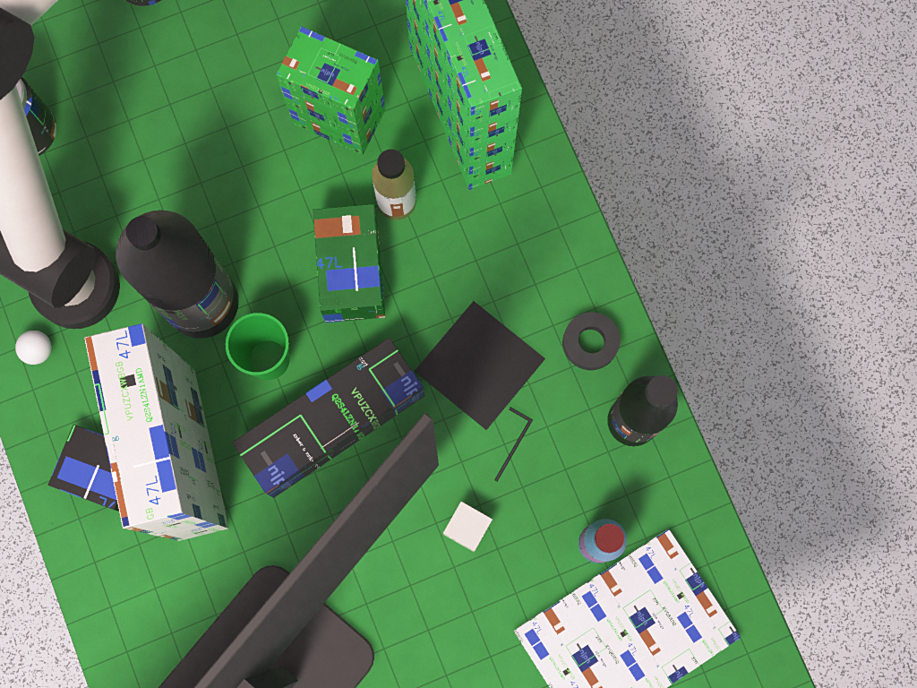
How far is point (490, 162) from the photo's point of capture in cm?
155.5

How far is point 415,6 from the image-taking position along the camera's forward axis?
1478 mm

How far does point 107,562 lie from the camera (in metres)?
1.545

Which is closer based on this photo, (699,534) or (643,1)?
(699,534)

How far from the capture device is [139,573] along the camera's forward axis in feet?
5.062

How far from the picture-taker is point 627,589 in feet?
5.010

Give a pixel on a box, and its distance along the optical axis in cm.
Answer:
(467,83), 135.9 cm

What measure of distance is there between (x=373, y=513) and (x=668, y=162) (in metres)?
1.276

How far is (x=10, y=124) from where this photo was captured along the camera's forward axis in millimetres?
1180

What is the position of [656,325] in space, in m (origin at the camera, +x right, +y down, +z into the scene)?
(0.333, -0.031, 2.276)

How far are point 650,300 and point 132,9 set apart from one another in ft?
3.310

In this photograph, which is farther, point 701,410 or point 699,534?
point 701,410

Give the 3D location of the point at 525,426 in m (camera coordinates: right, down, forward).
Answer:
(0.077, 0.096, 1.573)

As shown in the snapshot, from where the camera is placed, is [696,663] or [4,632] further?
[4,632]

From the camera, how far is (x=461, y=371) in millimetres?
1585

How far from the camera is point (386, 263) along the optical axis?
5.287ft

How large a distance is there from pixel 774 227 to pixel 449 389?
3.102ft

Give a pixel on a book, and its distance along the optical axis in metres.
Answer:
(630, 624), 1.520 metres

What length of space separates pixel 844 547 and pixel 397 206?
42.02 inches
